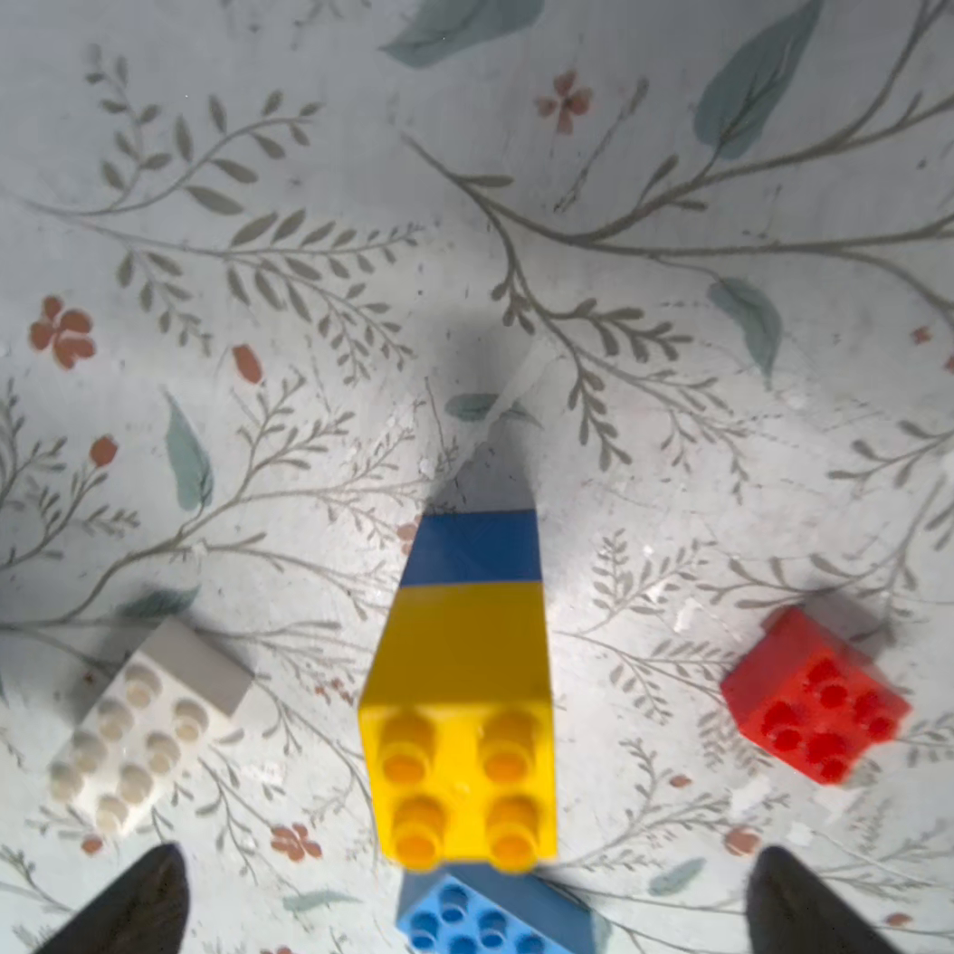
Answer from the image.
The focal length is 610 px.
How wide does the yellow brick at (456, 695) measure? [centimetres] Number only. 3.1
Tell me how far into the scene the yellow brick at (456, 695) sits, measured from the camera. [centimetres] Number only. 9.8
